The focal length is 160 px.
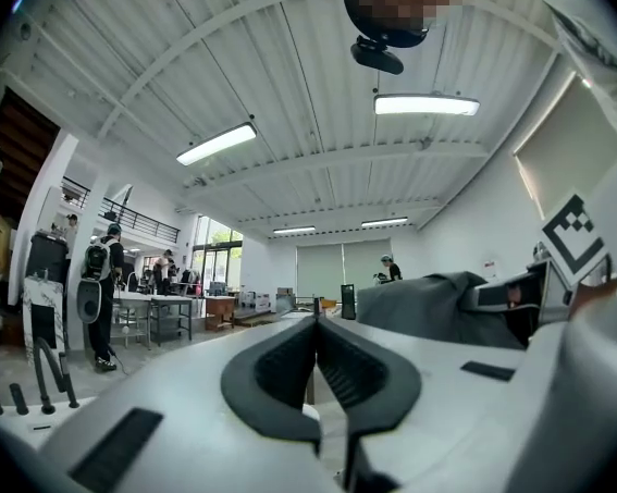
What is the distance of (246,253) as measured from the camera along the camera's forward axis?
5.704 m

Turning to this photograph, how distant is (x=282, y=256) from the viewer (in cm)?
551.5

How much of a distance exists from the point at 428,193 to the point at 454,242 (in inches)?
56.21

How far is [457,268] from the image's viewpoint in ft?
10.480

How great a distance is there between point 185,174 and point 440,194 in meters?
5.544

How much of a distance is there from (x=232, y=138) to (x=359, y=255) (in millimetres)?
4676

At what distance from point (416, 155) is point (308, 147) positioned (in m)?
1.588

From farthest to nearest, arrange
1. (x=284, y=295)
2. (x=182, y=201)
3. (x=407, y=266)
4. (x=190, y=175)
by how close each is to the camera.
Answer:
(x=284, y=295)
(x=407, y=266)
(x=182, y=201)
(x=190, y=175)

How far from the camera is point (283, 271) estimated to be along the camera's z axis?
5.467 meters

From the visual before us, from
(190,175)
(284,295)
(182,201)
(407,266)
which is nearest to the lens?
(190,175)

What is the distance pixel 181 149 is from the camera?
1904 mm

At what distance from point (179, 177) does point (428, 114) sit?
4190 millimetres

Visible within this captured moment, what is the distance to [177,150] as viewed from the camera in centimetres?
191.2

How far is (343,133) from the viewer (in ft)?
6.169

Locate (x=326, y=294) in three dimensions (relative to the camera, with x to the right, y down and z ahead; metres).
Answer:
(0.606, 1.596, 5.341)

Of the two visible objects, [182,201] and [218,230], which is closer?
[182,201]

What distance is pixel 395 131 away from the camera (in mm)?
1758

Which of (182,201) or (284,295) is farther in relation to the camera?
(284,295)

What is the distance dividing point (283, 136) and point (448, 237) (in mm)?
4474

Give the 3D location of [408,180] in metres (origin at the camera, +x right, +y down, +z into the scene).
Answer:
(2.013, -1.319, 2.823)

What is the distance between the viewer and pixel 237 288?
5.490 metres

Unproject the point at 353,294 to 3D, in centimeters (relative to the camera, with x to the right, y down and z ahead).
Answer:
(137.0, 149.7, 490.8)

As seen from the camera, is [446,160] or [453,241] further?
[453,241]
